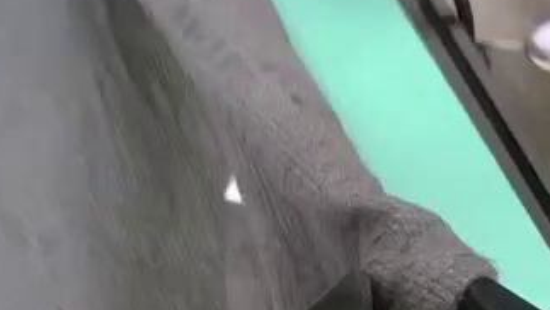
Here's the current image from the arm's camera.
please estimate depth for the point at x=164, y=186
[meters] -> The depth is 0.204m.
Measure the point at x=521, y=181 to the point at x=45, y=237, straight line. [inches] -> Around 6.9in, point to point.
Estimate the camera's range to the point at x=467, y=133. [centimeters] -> 21.0cm, roughly.
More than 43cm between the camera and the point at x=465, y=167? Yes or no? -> No
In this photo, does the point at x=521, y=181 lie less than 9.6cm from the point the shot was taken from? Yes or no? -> No
